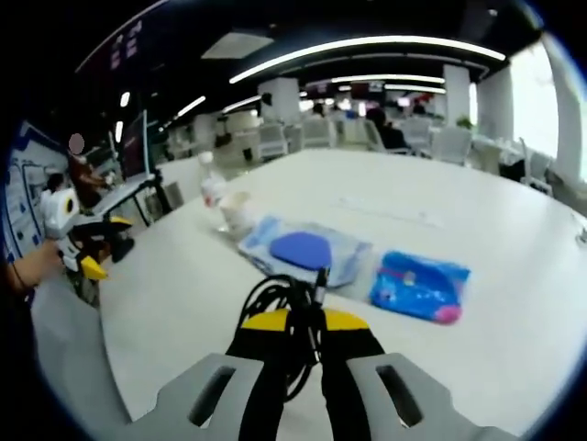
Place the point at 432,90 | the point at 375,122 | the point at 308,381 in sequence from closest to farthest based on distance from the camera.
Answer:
1. the point at 308,381
2. the point at 375,122
3. the point at 432,90

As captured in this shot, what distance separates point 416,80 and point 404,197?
5.754 metres

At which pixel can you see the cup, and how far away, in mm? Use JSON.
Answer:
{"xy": [237, 212], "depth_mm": 336}

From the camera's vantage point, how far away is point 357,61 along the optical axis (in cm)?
381.7

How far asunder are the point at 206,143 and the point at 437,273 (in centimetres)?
598.0

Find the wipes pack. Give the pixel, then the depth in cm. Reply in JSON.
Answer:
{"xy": [307, 250], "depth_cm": 30.6}

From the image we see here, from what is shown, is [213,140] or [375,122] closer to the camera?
[375,122]

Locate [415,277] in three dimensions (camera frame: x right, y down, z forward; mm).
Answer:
(147, 70, 216)

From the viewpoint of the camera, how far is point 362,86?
251.6 cm

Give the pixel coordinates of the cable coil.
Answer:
(280, 299)

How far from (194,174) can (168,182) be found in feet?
1.060

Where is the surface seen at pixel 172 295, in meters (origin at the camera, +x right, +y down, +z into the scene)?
(-0.218, 0.121, 0.260)

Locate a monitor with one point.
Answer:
[135,145]

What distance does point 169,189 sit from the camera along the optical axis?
1.621m

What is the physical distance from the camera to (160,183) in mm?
669

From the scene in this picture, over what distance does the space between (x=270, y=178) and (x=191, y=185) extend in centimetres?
160.9

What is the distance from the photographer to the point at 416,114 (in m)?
3.912

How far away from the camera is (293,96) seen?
469.3 cm

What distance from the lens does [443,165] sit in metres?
0.638

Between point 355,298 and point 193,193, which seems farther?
point 193,193

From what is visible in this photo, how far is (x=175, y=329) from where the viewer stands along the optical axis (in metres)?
0.204
